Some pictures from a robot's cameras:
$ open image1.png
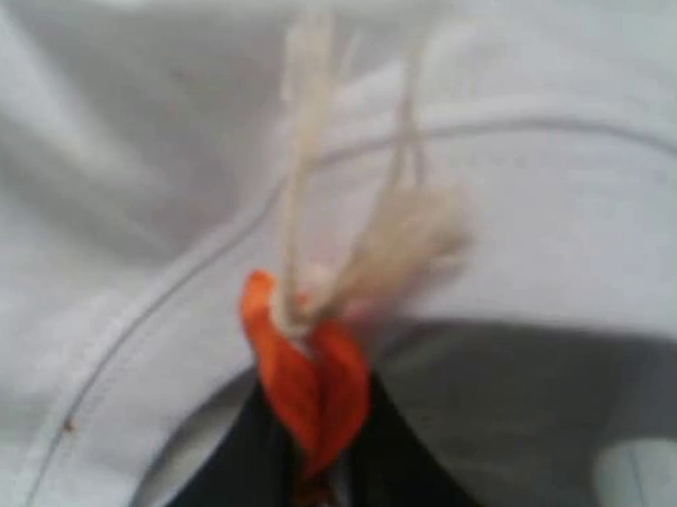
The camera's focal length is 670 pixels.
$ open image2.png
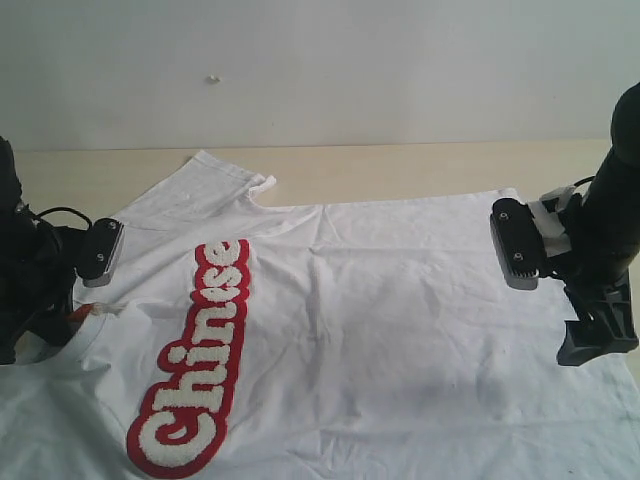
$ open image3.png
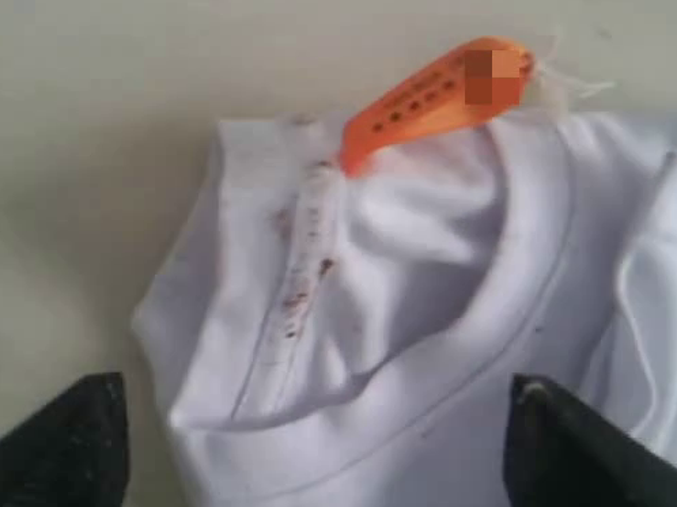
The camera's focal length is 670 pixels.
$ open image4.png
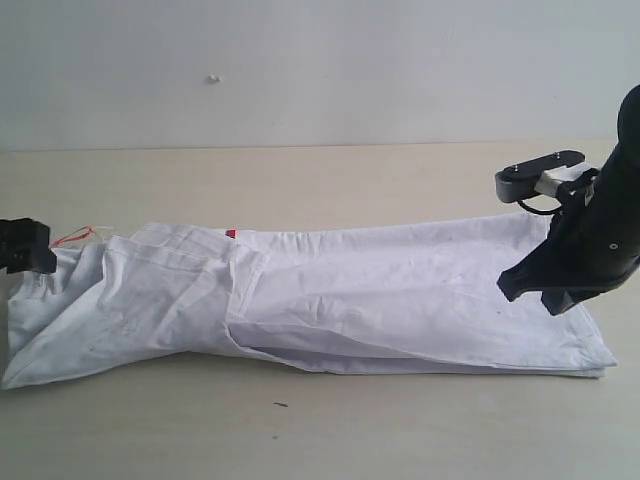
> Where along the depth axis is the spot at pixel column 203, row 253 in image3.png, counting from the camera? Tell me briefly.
Looks like 6.9 inches.
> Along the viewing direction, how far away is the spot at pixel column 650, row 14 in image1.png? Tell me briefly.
Approximately 3.9 inches.
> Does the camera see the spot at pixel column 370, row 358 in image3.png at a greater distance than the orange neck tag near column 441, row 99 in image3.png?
Yes
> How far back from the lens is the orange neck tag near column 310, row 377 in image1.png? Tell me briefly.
The depth is 3.9 inches.
